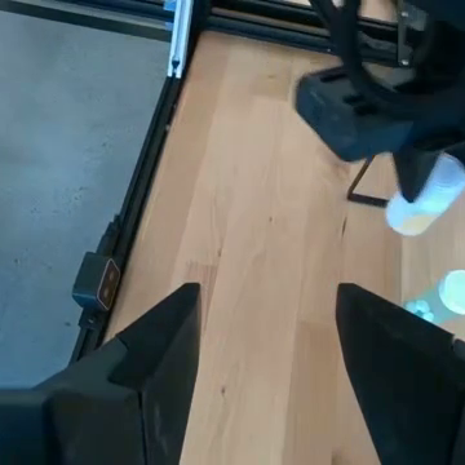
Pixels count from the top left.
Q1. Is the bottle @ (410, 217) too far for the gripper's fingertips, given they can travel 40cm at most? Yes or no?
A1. No

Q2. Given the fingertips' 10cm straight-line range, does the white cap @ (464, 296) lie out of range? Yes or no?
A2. Yes

